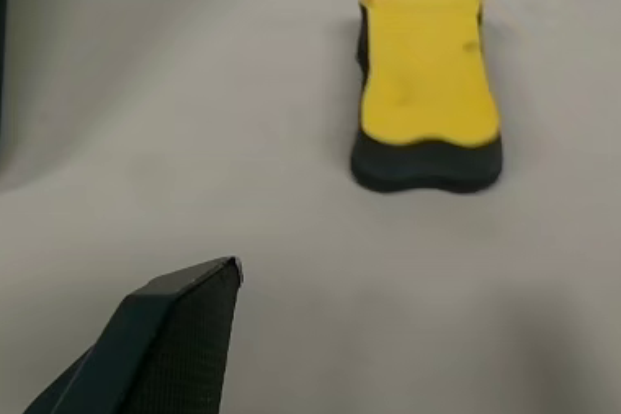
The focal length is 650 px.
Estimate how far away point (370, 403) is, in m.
0.13
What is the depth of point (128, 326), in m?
0.07
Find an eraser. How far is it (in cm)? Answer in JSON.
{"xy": [424, 89], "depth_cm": 16.8}
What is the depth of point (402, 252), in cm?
15.6
